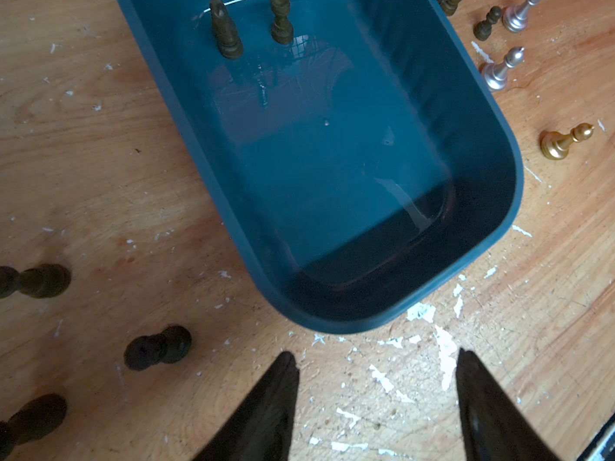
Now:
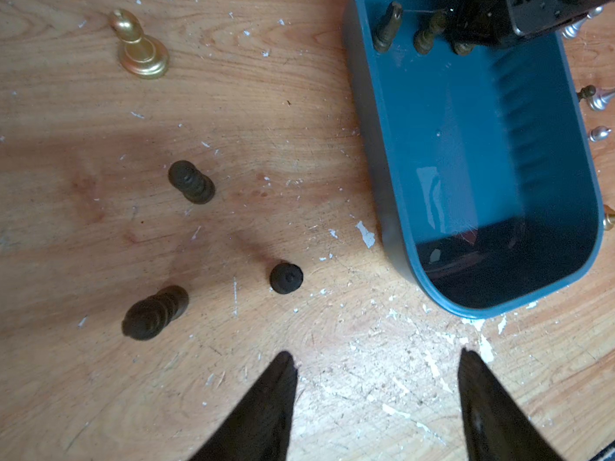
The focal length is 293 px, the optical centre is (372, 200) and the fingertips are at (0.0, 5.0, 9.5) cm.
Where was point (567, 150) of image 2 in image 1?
[464, 91]
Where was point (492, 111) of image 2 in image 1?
[388, 78]
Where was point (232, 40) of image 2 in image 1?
[53, 106]
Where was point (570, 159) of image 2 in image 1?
[469, 99]
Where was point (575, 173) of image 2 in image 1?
[478, 113]
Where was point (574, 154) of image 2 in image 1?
[471, 92]
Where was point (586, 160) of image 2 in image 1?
[483, 95]
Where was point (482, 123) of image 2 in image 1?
[378, 93]
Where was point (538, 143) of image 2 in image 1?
[438, 94]
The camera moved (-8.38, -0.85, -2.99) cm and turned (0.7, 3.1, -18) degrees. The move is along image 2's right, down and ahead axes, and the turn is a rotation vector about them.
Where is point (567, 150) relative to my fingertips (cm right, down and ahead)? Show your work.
Match in image 1: (464, 91)
Lens distortion: small
Corrected for the turn = (464, 91) rotated by (-0.7, -3.1, 18) degrees = (475, 127)
Parallax in x = 475 - 567 = -92 px
Pixels from centre = 475 - 372 = 103 px
Depth = (focal length · move right - pixels from centre · move ahead) / parallax = (293 · (-8.38) - 103 · (-2.99)) / (-92) = (-2455.34 - (-307.97)) / (-92) = -2147.37 / (-92) = 23.3 cm
Right of the camera ≈ 15.5 cm
Down from the camera ≈ -3.7 cm
Offset = (right, down, depth) - fingertips = (15.5, -3.7, 23.3) - (0.0, 5.0, 9.5) = (15.5, -8.7, 13.8) cm
Between the fingers? no
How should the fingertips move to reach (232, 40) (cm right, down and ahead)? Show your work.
Match in image 1: (53, 106)
Lens distortion: small
Corrected for the turn = (53, 106) rotated by (-0.7, -3.1, 18) degrees = (66, 3)
Parallax in x = 66 - 232 = -166 px
Pixels from centre = 66 - 372 = -306 px
Depth = (focal length · move right - pixels from centre · move ahead) / parallax = (293 · (-8.38) - (-306) · (-2.99)) / (-166) = (-2455.34 - 914.94) / (-166) = -3370.28 / (-166) = 20.3 cm
Right of the camera ≈ -9.8 cm
Down from the camera ≈ -10.4 cm
Offset = (right, down, depth) - fingertips = (-9.8, -10.4, 20.3) - (0.0, 5.0, 9.5) = (-9.8, -15.4, 10.8) cm
Between the fingers? no
